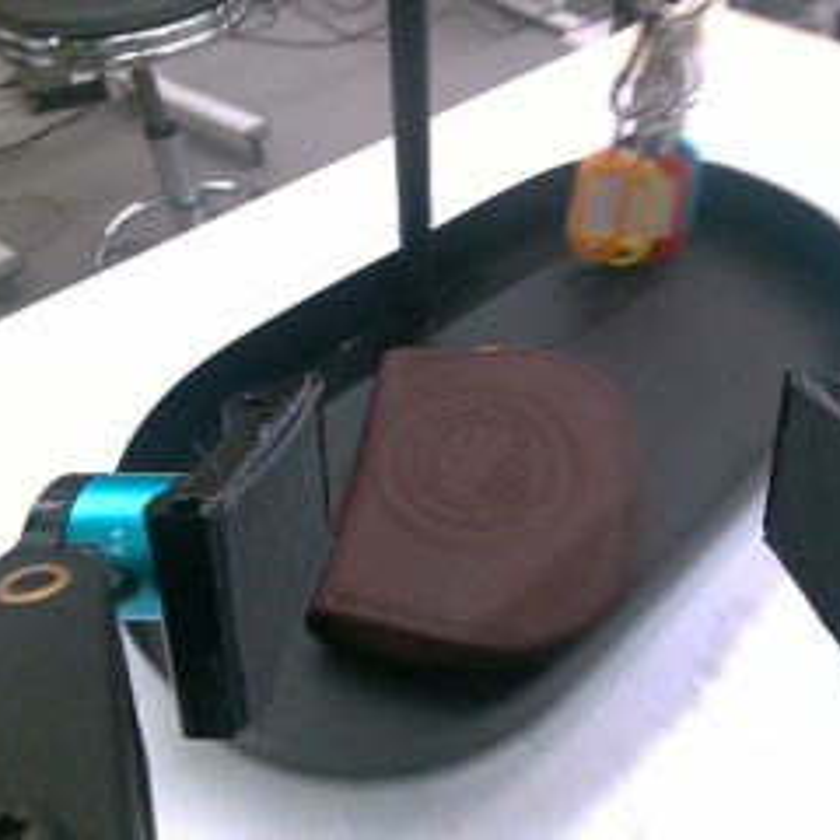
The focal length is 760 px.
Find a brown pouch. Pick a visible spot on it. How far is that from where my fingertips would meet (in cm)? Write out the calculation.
Where the fingertips would meet: at (548, 470), depth ≈ 11.4 cm
Brown pouch: at (484, 540), depth ≈ 20.7 cm
Forward = object depth - fingertip depth = 20.7 - 11.4 = 9.3 cm
Right of the fingertips ≈ -0.9 cm
Down from the fingertips ≈ 2.5 cm
Straight-line distance = √(forward² + right² + down²) = √(9.3² + (-0.9)² + 2.5²) = 9.7 cm
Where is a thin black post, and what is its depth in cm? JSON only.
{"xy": [407, 47], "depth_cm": 22.2}
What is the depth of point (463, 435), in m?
0.23
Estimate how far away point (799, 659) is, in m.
0.21
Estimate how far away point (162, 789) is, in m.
0.19
